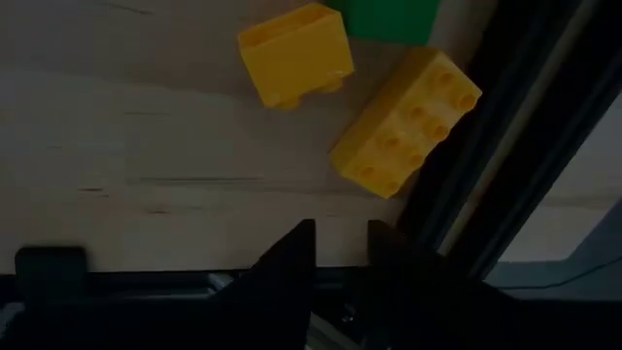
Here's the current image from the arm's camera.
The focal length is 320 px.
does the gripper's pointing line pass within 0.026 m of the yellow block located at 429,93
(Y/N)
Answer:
N
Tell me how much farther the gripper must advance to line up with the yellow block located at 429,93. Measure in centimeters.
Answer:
~4.1 cm
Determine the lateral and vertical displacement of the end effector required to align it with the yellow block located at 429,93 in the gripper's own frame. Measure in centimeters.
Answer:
3.8 cm to the right and 4.2 cm up
